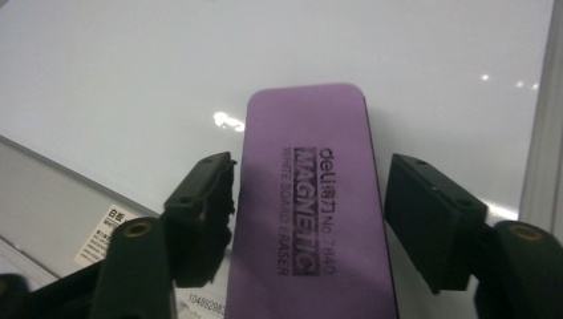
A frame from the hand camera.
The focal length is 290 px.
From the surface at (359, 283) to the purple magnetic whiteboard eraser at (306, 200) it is 26 mm.
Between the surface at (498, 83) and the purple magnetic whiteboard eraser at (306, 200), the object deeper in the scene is the surface at (498, 83).
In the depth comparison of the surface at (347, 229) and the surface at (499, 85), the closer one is the surface at (347, 229).
